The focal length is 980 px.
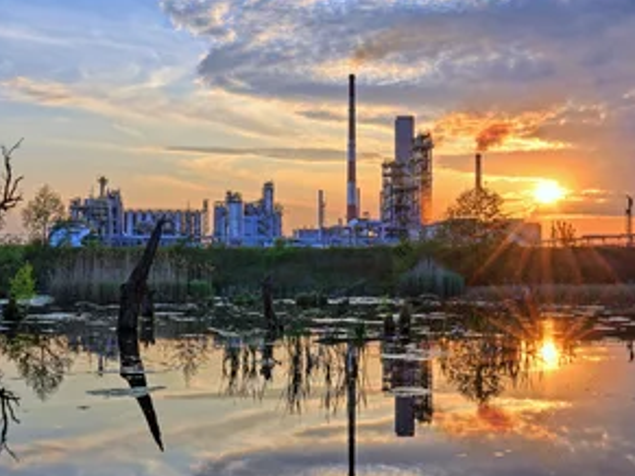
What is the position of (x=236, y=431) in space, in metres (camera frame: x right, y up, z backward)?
(-0.98, -2.33, -11.96)

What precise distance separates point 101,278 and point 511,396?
85.8ft

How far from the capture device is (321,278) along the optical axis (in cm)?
5747

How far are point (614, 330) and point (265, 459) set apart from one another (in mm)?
19435

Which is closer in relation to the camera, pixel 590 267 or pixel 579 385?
pixel 579 385

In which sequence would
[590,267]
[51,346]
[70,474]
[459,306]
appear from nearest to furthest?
[70,474] < [51,346] < [459,306] < [590,267]

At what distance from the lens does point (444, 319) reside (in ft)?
102

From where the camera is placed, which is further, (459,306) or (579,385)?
(459,306)

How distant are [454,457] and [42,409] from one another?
572 cm

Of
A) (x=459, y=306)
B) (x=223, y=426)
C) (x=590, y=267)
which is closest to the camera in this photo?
(x=223, y=426)

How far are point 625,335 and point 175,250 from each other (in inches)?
1180

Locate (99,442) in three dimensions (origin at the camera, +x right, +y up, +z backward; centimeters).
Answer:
(-249, -233, -1111)

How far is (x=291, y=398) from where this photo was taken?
14.5m

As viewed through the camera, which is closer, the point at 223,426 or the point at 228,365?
the point at 223,426

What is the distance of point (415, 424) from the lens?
1254 centimetres

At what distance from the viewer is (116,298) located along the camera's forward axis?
38.0m

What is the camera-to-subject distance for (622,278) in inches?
2353

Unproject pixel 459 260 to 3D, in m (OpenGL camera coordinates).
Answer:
(8.02, -1.29, -57.42)

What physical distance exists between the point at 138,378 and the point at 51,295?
25.6m

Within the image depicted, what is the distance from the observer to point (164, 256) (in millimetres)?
44215

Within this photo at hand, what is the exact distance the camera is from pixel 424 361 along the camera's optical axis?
63.5ft

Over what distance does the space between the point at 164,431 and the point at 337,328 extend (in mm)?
14536

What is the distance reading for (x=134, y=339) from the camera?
894 inches
